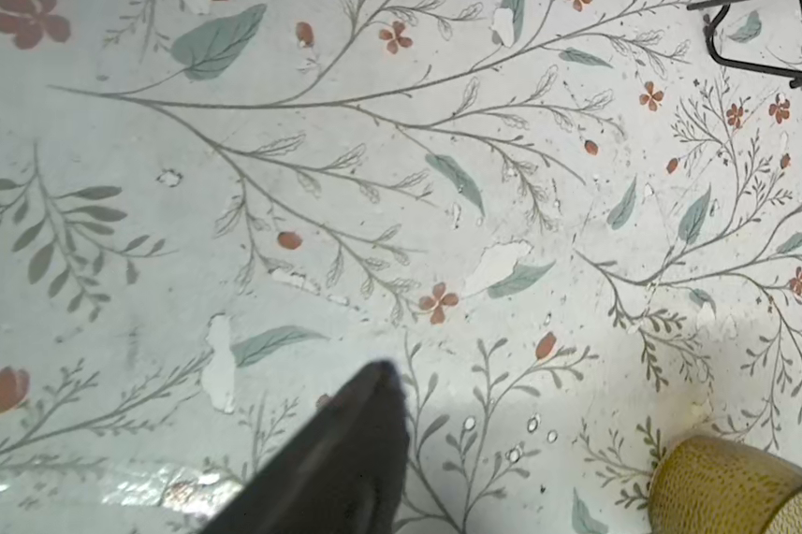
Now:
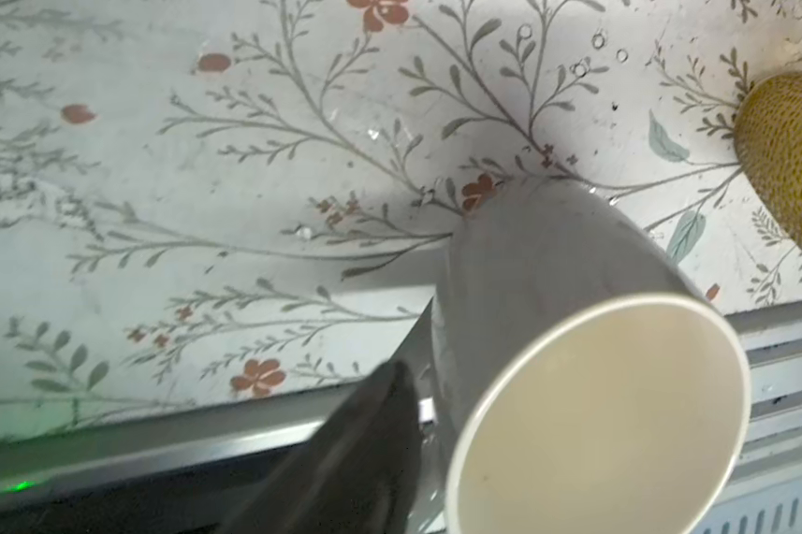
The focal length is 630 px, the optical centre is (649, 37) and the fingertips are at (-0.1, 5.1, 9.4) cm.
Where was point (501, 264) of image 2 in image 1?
out of view
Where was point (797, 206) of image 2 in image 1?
out of view
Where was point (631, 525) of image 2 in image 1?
out of view
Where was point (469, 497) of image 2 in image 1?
out of view
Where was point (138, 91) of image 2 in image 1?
[100, 530]
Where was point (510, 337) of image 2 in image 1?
out of view
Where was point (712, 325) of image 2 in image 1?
out of view
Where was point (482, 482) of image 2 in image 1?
out of view
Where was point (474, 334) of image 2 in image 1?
out of view
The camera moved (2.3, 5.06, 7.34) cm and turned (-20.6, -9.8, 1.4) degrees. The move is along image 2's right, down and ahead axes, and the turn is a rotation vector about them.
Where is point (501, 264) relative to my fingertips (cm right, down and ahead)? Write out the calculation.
Match in image 1: out of view, so can't triangulate
Depth by eye ~ 17.8 cm
Right of the camera ~ -4.1 cm
Down from the camera ~ 6.0 cm
Offset = (right, down, depth) - fingertips = (-4.1, 6.0, 17.8) - (-0.1, 5.1, 9.4) = (-4.0, 0.9, 8.4) cm
Would closing now pinch that exact spot? no
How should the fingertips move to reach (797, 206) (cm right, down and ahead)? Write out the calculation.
Match in image 1: out of view, so can't triangulate
Depth by eye ~ 22.1 cm
Right of the camera ~ 5.2 cm
Down from the camera ~ 5.6 cm
Offset = (right, down, depth) - fingertips = (5.2, 5.6, 22.1) - (-0.1, 5.1, 9.4) = (5.3, 0.5, 12.7) cm
Would closing now pinch that exact spot? no
